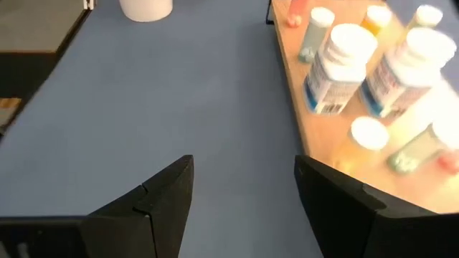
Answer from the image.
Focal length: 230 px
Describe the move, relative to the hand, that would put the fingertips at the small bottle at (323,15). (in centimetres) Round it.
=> Right: 10 cm, up: 8 cm, forward: 19 cm.
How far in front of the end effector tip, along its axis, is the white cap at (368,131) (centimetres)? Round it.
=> 7 cm.
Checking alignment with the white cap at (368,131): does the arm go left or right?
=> Right.
